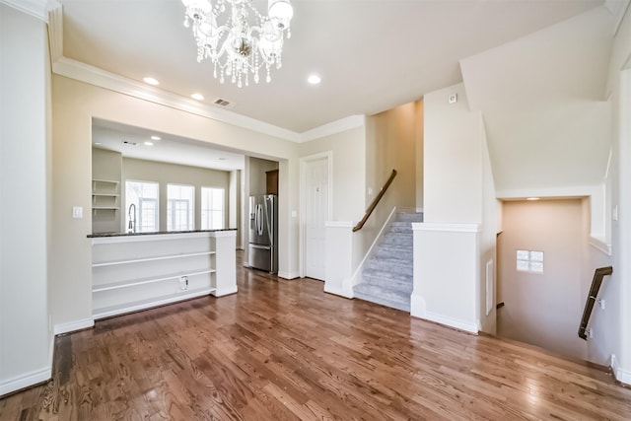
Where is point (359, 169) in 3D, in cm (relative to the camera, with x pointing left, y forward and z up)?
(-71, 411, 67)

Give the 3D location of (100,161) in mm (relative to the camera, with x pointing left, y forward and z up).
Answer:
(5024, 5891, 1150)

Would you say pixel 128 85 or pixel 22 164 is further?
pixel 128 85

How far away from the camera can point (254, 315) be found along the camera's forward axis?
3125 millimetres

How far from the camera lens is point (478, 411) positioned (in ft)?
5.22

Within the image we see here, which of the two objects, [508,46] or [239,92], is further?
[239,92]

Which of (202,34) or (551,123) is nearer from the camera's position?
(202,34)

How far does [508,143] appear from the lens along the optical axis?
300 centimetres

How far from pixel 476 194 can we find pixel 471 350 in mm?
1623

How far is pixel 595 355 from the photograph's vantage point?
9.58 ft

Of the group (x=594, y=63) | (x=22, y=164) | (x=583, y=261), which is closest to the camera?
(x=22, y=164)

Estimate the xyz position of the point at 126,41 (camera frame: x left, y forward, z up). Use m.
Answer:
(1.74, 2.33, 1.55)

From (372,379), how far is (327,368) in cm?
36

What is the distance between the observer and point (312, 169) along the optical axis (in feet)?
16.4

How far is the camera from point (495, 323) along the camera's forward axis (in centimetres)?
371

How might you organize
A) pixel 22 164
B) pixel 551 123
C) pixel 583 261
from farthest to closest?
pixel 583 261, pixel 551 123, pixel 22 164

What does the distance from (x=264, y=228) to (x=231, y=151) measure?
1876 millimetres

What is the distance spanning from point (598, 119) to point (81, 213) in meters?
5.36

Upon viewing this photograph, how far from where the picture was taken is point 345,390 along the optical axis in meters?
1.78

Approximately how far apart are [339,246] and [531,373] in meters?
2.46

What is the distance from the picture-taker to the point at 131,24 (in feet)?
6.93

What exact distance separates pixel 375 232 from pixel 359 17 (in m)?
3.09

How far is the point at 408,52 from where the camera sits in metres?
2.45
